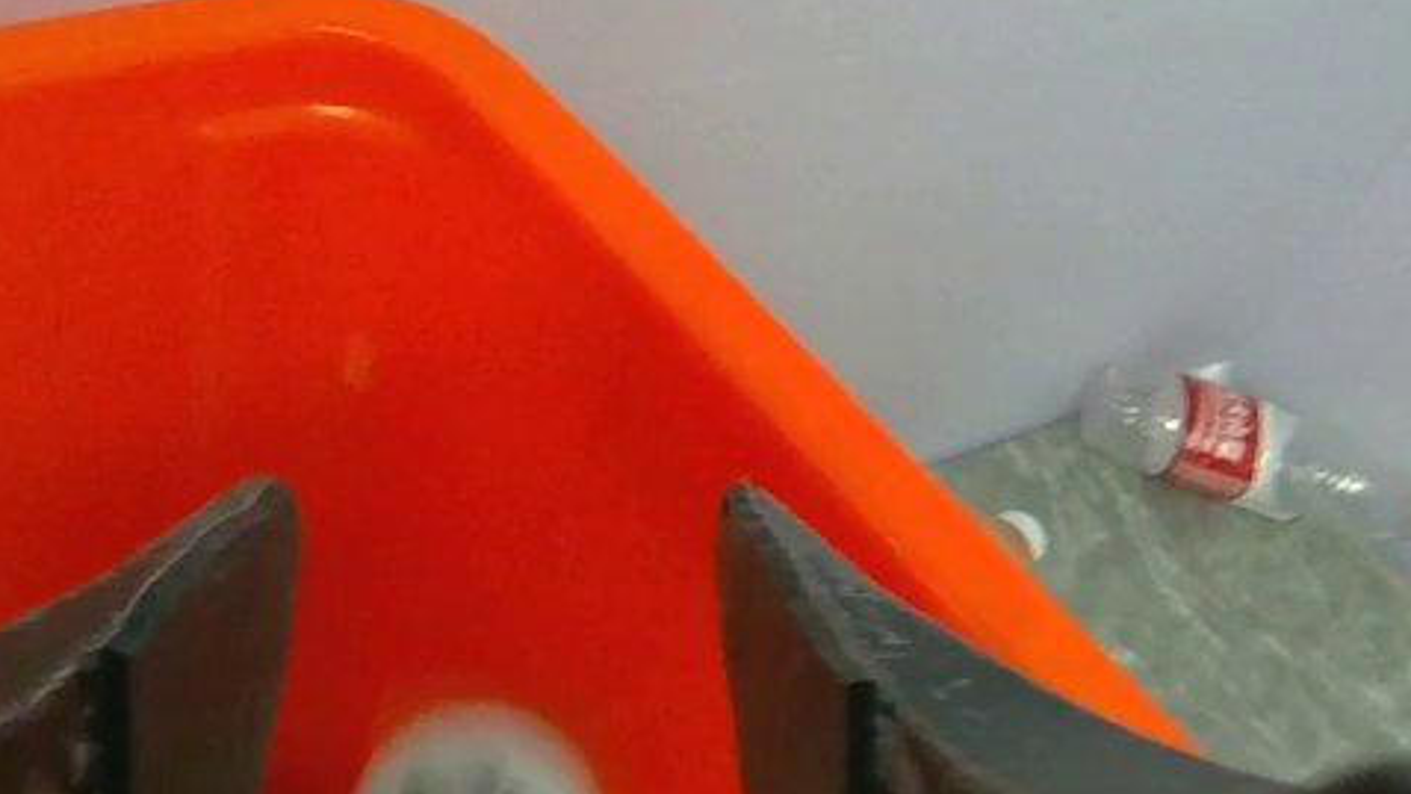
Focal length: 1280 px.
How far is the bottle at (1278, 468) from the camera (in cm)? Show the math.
Actual size ≈ 5.9 cm
Edge pixels: (1264, 512), (1296, 417)
Apparent size = √((1296 - 1264)² + (512 - 417)²) = 100 px
Distance from the camera = focal length · actual size / apparent size = 1280 · 5.9 / 100 = 75.5 cm
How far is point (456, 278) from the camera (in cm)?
28.7
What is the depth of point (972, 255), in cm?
59.1
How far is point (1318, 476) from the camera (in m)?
0.757
